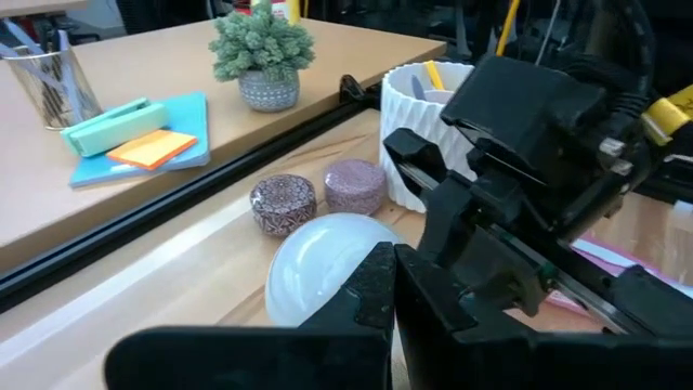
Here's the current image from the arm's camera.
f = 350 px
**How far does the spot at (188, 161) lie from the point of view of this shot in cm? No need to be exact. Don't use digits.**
Forty-three centimetres.

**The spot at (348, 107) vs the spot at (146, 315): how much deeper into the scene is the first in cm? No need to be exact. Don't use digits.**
Twenty-eight centimetres.

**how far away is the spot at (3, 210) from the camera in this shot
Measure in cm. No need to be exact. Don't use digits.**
Thirty-seven centimetres.

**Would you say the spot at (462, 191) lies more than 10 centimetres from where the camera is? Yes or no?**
Yes.

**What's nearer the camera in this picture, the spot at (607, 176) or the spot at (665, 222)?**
The spot at (607, 176).

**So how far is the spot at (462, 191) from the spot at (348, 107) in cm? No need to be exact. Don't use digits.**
Forty centimetres.

